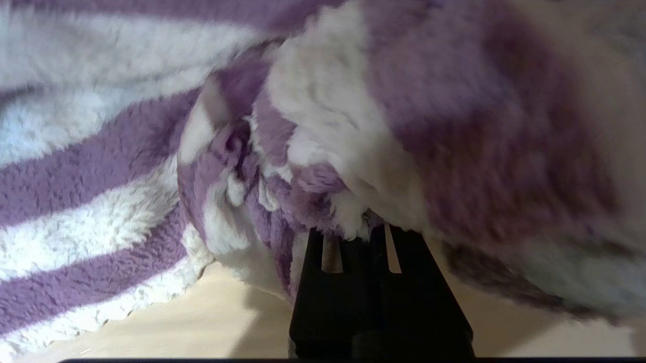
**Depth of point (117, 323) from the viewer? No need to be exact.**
Approximately 17 cm.

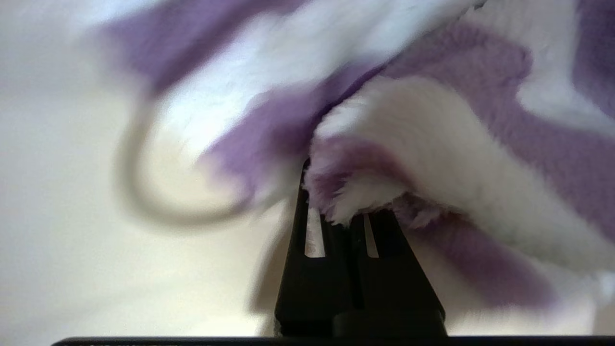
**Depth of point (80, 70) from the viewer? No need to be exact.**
Approximately 14 cm.

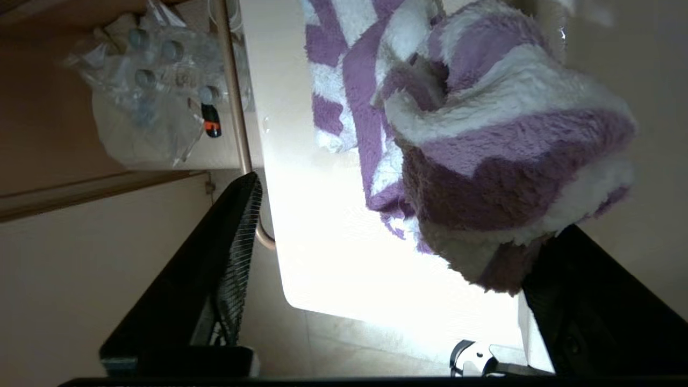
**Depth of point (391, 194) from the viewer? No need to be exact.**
Approximately 24 cm.

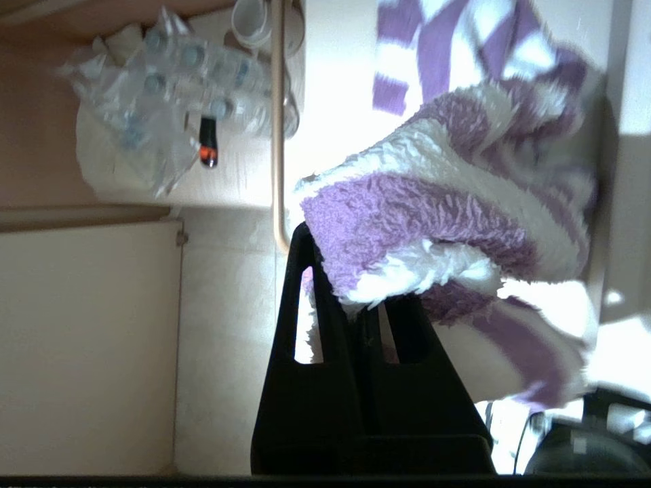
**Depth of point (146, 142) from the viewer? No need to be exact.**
Approximately 104 cm.

